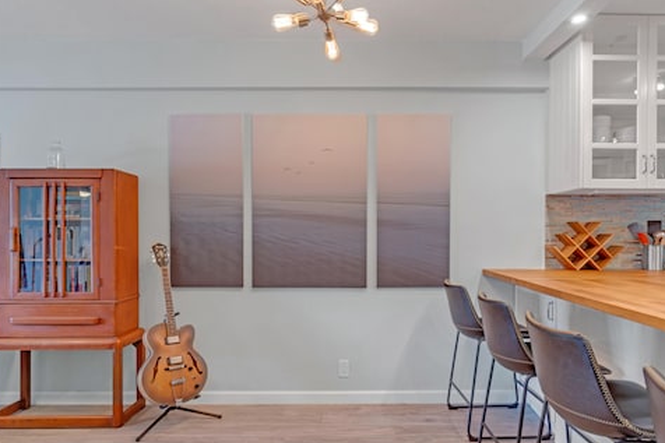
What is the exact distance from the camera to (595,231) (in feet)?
10.9

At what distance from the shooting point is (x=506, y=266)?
3397mm

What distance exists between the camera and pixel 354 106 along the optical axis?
135 inches

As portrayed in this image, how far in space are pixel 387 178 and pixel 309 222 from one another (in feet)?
1.97

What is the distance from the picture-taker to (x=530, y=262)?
3.39m

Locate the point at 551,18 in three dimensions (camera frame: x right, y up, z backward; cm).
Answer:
(126, 116, -291)

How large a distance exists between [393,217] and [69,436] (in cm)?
232

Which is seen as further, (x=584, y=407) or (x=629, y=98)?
(x=629, y=98)

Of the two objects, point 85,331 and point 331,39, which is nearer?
point 331,39

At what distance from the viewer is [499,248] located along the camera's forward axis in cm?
341

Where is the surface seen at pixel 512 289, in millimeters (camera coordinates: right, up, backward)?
(1204, -460, -3333)

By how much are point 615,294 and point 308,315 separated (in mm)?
1969

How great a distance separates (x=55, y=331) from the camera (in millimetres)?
2992

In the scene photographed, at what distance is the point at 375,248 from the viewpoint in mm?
3391

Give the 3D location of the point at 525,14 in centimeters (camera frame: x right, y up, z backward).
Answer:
(112, 120, -295)

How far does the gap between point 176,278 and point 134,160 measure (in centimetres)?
85

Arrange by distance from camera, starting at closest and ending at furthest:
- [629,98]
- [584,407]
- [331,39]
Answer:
[584,407] → [331,39] → [629,98]

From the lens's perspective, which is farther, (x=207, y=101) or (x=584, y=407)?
(x=207, y=101)

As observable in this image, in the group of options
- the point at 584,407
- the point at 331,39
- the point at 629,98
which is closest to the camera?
the point at 584,407

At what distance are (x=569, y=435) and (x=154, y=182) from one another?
2.90 m

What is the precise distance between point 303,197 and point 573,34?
6.21 feet

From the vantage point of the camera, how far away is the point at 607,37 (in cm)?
294

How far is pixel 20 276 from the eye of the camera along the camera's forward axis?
3.04 meters
